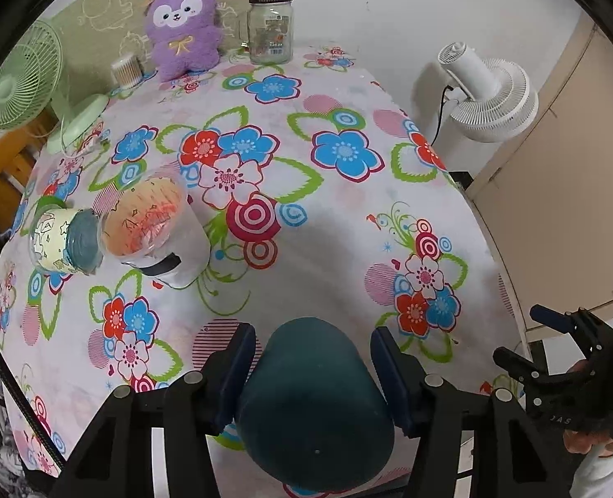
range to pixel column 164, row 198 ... 7.1 inches
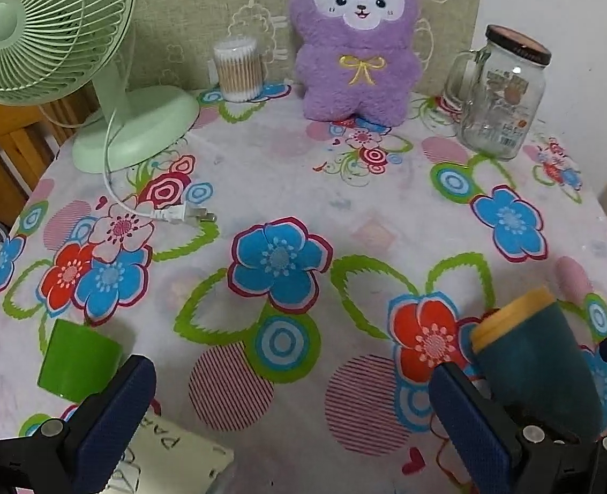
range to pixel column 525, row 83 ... 9.4 inches
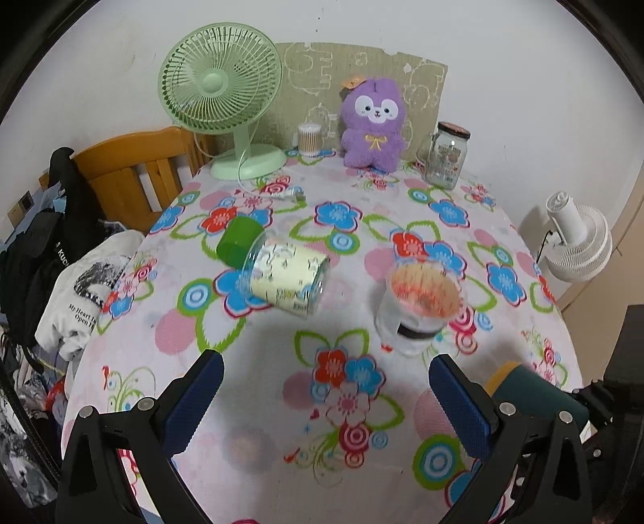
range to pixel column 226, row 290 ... 10.9 inches
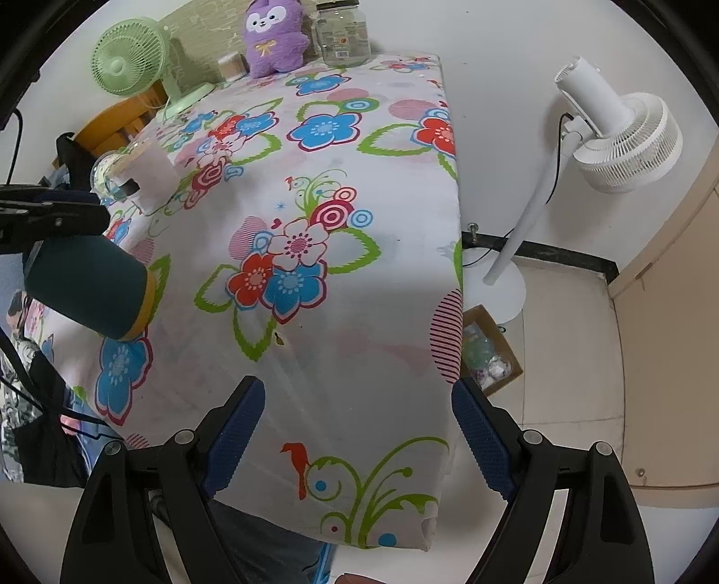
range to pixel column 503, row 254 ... 29.3 inches
